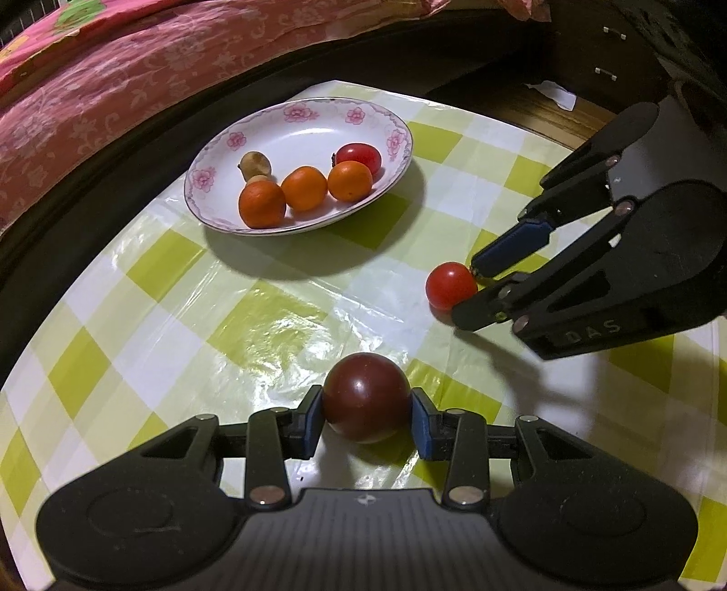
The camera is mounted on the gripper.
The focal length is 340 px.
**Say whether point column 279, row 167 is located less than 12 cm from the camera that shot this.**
no

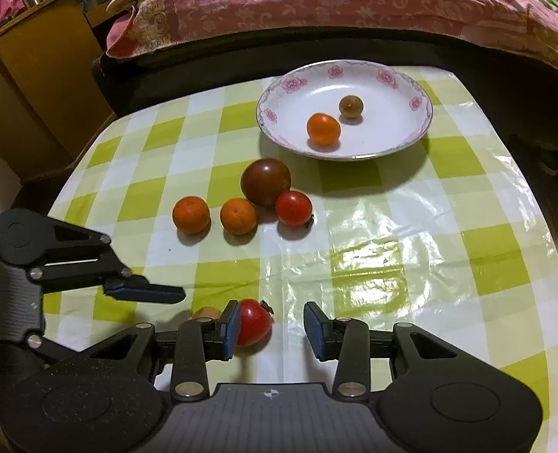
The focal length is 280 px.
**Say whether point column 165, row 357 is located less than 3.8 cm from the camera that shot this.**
no

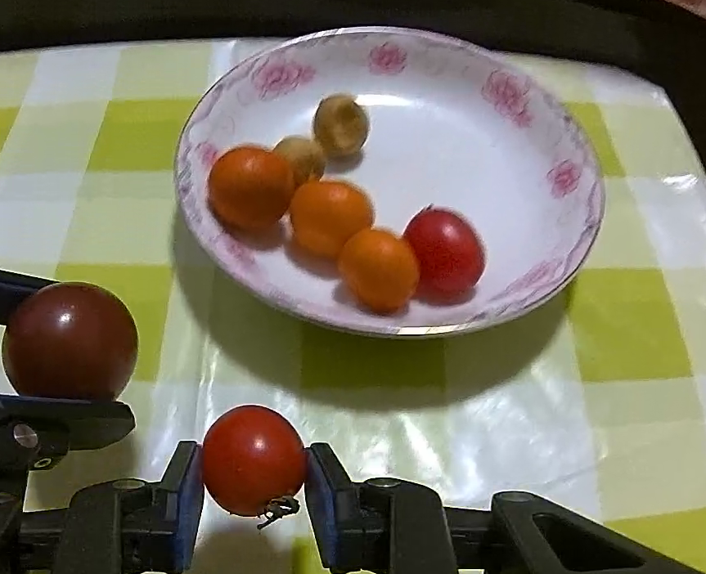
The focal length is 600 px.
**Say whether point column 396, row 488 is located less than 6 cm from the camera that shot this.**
no

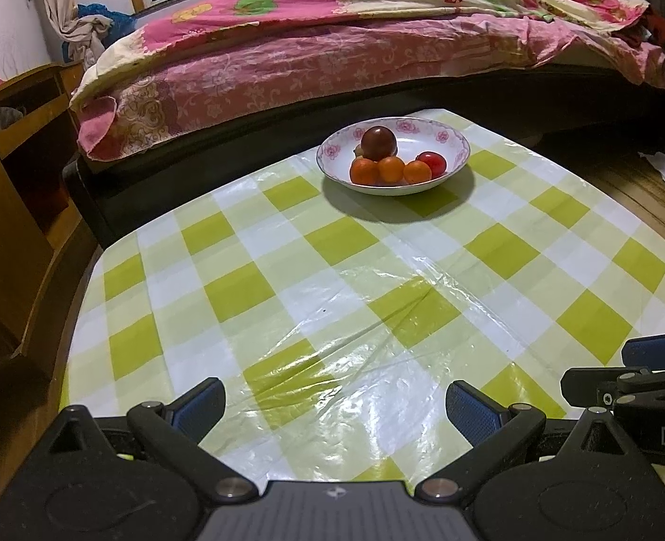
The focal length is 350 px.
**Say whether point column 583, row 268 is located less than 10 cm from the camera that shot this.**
no

